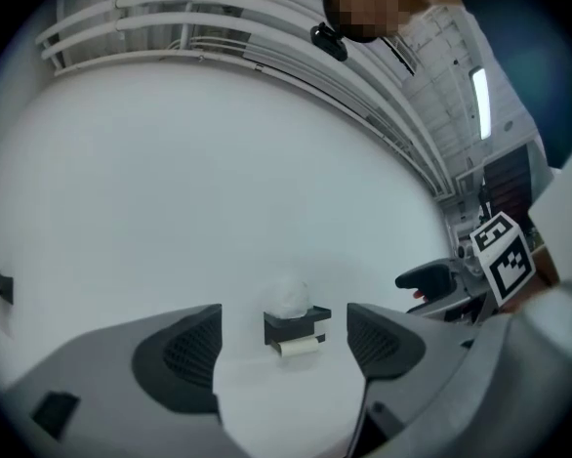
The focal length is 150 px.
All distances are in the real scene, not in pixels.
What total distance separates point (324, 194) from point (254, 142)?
36.0 cm

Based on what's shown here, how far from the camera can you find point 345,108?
93.8 centimetres

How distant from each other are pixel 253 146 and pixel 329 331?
73.3 cm

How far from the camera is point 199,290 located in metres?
0.319

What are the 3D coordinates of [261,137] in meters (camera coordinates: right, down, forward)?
(-0.104, -0.384, 0.552)

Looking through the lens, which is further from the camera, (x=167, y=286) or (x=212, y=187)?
(x=212, y=187)

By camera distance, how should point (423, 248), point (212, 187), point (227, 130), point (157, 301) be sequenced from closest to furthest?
point (157, 301)
point (212, 187)
point (227, 130)
point (423, 248)

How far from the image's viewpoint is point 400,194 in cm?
106.2

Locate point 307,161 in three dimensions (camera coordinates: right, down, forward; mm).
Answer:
(99, -305, 626)

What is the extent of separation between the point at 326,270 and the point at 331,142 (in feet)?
2.412

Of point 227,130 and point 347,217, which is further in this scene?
point 347,217

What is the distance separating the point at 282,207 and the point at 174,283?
38.8 cm

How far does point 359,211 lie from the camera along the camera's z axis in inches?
27.02

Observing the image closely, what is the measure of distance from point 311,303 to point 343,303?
5.72 inches

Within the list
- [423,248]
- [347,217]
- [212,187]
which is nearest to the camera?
[212,187]

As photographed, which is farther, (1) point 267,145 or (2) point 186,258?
(1) point 267,145

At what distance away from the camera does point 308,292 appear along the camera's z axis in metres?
0.444

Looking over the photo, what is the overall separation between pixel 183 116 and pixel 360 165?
983 millimetres

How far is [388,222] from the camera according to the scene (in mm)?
811

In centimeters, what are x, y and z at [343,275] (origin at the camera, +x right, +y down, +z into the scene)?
(21.8, 17.9, 52.3)

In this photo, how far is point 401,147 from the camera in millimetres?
1385

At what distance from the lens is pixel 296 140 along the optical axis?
0.641 metres

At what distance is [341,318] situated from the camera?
46.8 centimetres
